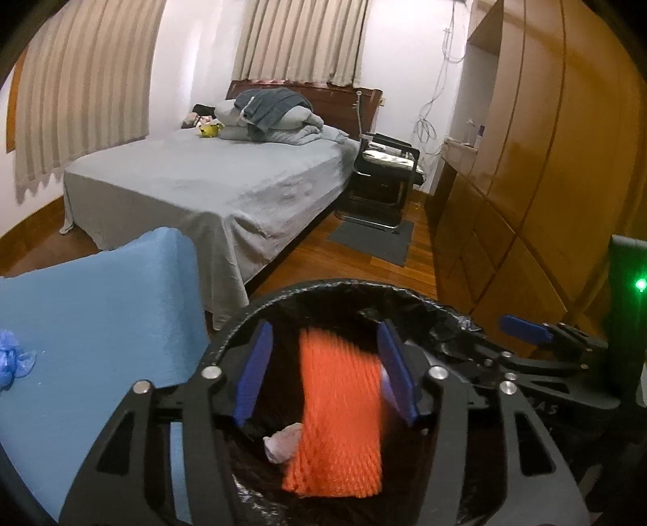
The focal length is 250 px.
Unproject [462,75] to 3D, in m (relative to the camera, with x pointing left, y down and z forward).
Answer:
(-1.302, -1.797, 1.559)

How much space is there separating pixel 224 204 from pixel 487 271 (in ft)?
2.885

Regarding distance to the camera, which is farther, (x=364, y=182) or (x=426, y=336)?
(x=364, y=182)

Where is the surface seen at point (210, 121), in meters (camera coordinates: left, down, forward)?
(1.337, -1.674, 2.312)

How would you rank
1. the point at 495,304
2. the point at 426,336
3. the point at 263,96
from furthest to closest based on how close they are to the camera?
the point at 263,96
the point at 495,304
the point at 426,336

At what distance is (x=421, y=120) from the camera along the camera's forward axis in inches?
77.48

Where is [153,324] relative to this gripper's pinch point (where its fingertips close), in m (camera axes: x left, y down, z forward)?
(0.199, 0.033, 0.101)

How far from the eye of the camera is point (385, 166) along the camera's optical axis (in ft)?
4.887

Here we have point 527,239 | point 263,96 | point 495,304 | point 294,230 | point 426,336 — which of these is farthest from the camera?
point 263,96

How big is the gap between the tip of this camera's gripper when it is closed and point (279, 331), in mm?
175

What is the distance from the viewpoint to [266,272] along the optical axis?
111.0 centimetres

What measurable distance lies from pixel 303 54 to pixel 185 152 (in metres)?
1.793

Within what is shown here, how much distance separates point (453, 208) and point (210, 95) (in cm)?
306.4

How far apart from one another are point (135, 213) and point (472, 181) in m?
1.555

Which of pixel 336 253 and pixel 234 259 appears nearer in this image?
pixel 234 259

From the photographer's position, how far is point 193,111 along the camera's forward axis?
7.752 ft

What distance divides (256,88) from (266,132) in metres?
1.420

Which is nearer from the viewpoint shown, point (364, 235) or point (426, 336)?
point (426, 336)

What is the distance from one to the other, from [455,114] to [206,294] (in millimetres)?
2448

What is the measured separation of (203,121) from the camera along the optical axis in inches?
90.13

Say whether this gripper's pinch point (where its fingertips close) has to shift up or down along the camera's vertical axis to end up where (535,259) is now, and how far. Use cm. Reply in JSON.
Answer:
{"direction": "up", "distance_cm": 5.2}

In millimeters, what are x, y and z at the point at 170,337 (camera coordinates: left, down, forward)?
(172, 80, 231)

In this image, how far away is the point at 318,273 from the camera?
1197 mm

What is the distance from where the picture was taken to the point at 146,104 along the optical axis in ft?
5.390

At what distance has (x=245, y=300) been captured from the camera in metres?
0.767

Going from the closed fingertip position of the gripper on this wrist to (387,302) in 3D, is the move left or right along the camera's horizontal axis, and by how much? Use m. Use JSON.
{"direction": "right", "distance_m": 0.086}

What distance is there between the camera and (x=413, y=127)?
202.8cm
